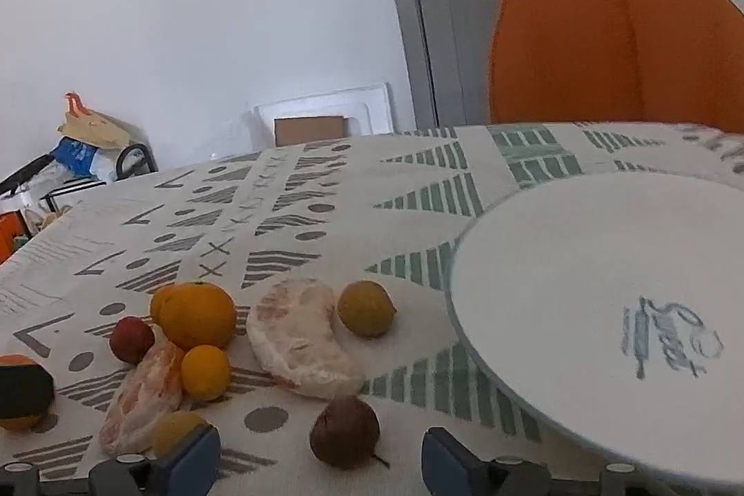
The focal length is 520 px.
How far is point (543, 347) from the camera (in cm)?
19.5
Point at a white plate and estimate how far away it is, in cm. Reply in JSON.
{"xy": [671, 321], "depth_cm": 19.8}
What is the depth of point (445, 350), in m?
0.225
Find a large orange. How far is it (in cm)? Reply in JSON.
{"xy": [198, 312], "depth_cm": 24.5}
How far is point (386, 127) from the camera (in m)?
1.636
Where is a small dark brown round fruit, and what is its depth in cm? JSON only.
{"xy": [344, 436], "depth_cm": 17.9}
